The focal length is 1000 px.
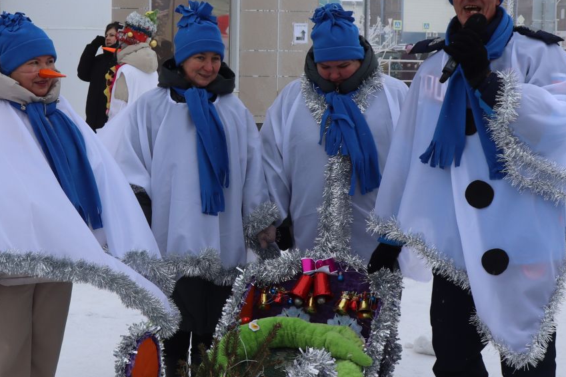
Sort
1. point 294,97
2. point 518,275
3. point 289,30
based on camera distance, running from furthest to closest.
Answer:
point 289,30
point 294,97
point 518,275

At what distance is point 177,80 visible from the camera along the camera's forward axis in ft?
13.8

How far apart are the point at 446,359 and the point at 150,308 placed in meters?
1.11

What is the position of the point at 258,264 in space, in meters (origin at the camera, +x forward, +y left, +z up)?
(3.95, 0.10, -0.30)

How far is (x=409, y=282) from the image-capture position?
23.8ft

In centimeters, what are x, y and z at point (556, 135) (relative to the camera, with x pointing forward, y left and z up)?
(347, -90, 18)

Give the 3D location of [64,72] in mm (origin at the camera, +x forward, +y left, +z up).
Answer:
(9197, 2050, 1097)

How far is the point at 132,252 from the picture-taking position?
12.6 feet

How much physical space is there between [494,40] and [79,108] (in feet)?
20.1

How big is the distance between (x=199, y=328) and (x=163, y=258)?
363 mm

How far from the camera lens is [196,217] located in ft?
13.6

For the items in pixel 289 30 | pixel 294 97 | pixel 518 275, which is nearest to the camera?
pixel 518 275

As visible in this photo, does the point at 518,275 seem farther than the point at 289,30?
No

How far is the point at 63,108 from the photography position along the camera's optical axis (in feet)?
12.7

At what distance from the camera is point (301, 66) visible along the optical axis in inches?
659

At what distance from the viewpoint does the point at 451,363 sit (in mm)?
3789

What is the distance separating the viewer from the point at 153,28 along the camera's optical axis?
8.65 m

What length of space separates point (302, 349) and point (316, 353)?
0.36m

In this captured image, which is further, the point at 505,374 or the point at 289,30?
the point at 289,30

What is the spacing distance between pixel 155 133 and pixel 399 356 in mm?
1363

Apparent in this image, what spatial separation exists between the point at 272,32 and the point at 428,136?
43.4ft

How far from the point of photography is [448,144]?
11.6 ft

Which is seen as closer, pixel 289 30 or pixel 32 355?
pixel 32 355
